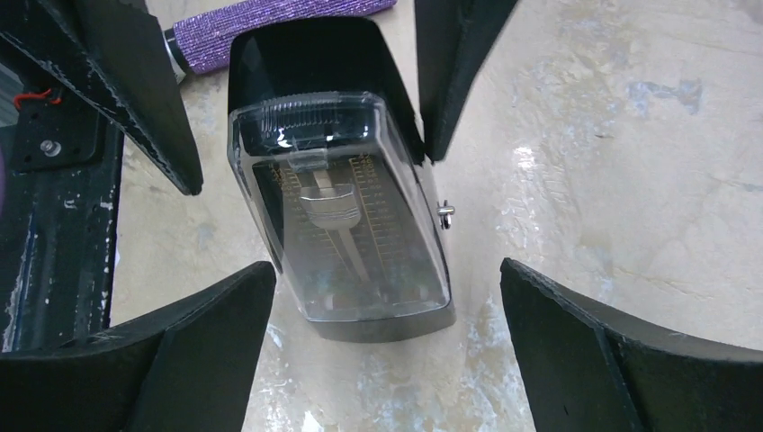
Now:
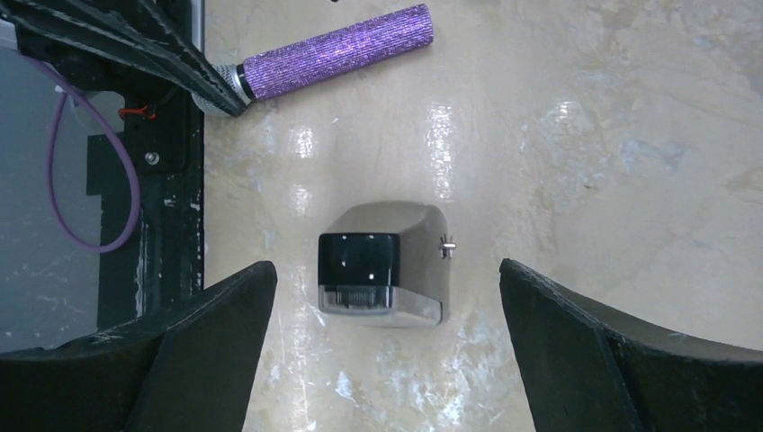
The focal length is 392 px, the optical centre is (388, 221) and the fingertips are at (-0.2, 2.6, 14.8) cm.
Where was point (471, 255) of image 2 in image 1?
[473, 228]
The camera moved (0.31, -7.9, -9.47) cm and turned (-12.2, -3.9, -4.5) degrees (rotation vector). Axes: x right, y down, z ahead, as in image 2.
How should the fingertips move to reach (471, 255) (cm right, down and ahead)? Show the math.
Same point in image 1: (473, 228)
Lens distortion: small
Corrected for the turn = (473, 228) rotated by (12.2, 3.9, 4.5) degrees = (506, 151)
Parallax in y = 151 - 255 = -104 px
Pixels from centre = 151 - 221 = -70 px
Depth = (focal length * move down - pixels from centre * move ahead) / parallax = (392 * (-7.9) - (-70) * (-9.47)) / (-104) = (-3096.8 - 662.9) / (-104) = -3759.7 / (-104) = 36.2 cm
Right of the camera = (x - centre x) * depth / focal length = (471 - 388) * 36.2 / 392 = 7.7 cm
Down from the camera = (y - centre y) * depth / focal length = (255 - 221) * 36.2 / 392 = 3.1 cm
Offset = (right, down, depth) - fingertips = (7.7, 3.1, 36.2) - (-0.2, 2.6, 14.8) = (7.9, 0.5, 21.4) cm
Would closing now pinch that exact spot? no
